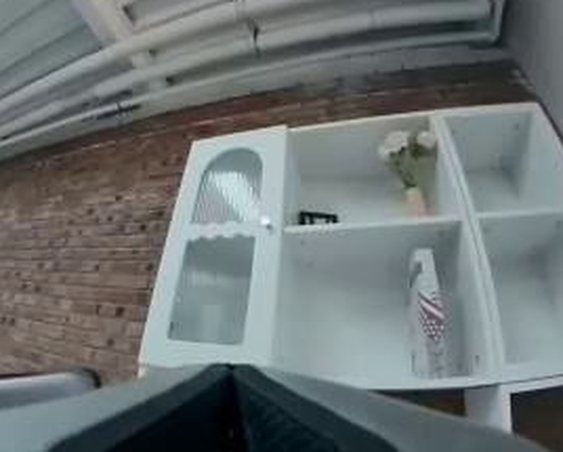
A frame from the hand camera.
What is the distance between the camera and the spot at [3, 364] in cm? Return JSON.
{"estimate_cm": 111.9}
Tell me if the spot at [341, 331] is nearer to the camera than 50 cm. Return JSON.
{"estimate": false}
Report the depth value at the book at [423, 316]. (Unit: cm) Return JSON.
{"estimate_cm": 62.6}
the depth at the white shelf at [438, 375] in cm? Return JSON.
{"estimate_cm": 55.5}
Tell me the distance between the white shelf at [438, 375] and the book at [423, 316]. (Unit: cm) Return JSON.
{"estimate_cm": 11.9}
